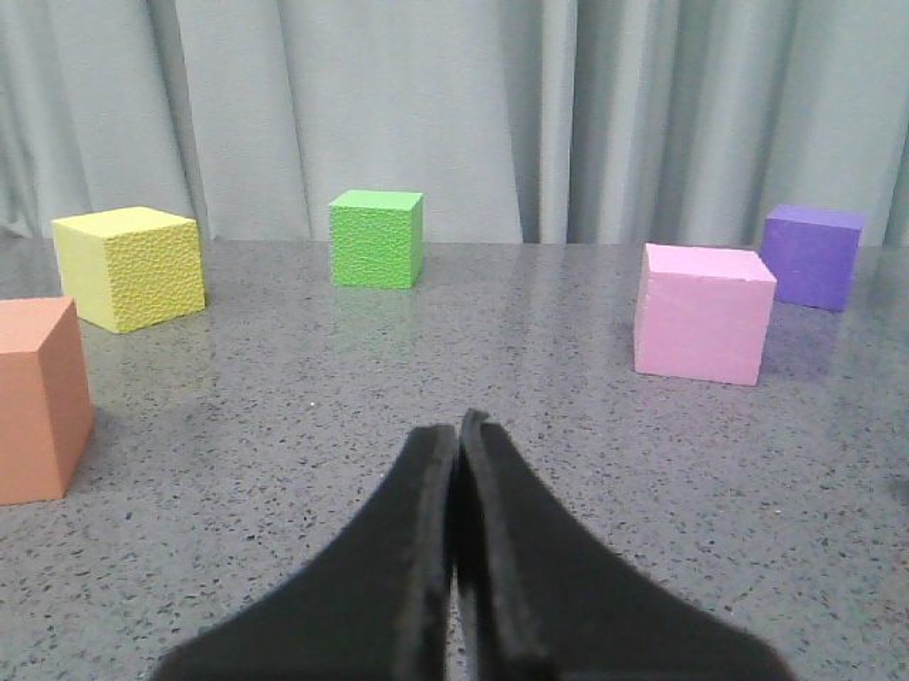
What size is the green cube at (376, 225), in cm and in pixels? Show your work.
Physical span ≈ 7.5 cm
Edge pixels: (376, 190), (376, 287)
Span in the image = 287 - 190 = 97 px
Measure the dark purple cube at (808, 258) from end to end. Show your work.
Physical span ≈ 7.0 cm
Edge pixels: (800, 303), (817, 209)
Span in the image = √((817 - 800)² + (303 - 209)²) = 96 px
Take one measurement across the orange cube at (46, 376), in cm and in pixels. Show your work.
Physical span ≈ 8.1 cm
Edge pixels: (46, 298), (46, 498)
Span in the image = 498 - 298 = 200 px
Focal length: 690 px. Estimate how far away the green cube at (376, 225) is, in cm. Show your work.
Distance = focal length · physical span / span in the image = 690 · 7.5 / 97 = 53.4 cm
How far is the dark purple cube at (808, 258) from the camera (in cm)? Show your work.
Distance = focal length · physical span / span in the image = 690 · 7.0 / 96 = 50.3 cm
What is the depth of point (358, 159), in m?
0.621
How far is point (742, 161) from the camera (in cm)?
65.5
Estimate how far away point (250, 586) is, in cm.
22.5
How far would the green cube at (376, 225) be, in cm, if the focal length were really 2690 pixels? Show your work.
Distance = focal length · physical span / span in the image = 2690 · 7.5 / 97 = 208.0 cm
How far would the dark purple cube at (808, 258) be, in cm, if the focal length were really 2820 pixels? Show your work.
Distance = focal length · physical span / span in the image = 2820 · 7.0 / 96 = 205.6 cm
